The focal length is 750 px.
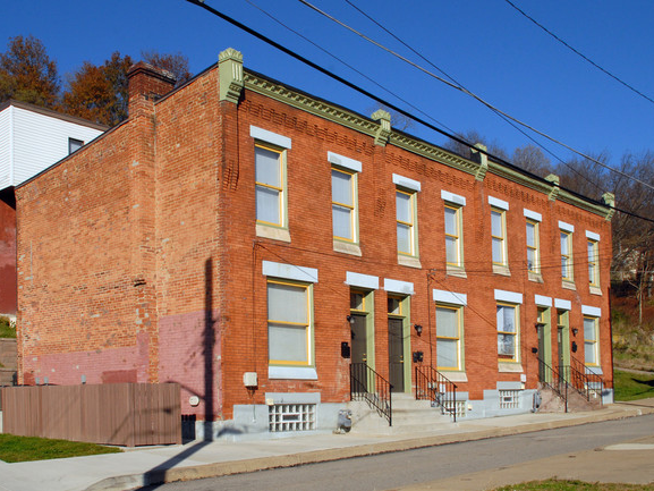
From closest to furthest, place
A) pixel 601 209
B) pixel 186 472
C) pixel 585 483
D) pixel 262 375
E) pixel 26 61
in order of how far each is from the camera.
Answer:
pixel 585 483 → pixel 186 472 → pixel 262 375 → pixel 601 209 → pixel 26 61

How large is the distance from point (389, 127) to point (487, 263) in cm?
656

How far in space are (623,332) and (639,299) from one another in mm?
5848

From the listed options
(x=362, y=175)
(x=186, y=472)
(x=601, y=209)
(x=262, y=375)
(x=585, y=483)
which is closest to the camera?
(x=585, y=483)

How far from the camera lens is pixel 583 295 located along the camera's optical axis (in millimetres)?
31647

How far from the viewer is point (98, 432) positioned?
1574 cm

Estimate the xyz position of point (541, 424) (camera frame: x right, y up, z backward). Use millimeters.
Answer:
(6019, -5031, -21080)

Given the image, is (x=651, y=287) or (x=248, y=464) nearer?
(x=248, y=464)

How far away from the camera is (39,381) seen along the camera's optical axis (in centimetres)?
2232

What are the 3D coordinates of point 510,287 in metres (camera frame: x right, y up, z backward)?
(6.55, -1.49, -26.75)

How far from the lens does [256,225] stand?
18082 millimetres

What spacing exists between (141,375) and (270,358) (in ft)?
10.8

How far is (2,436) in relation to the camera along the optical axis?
57.8 feet

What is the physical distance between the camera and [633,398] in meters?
31.9

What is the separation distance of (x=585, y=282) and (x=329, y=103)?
17.0 meters

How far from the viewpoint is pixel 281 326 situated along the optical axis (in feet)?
60.4

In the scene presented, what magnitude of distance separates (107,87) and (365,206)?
108 ft

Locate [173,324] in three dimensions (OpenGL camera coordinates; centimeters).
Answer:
(-370, -192, -1816)

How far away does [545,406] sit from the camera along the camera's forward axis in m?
26.8

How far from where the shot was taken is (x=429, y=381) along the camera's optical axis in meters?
22.3

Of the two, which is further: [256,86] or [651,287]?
[651,287]

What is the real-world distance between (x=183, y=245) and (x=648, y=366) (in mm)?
34601

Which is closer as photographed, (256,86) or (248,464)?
(248,464)
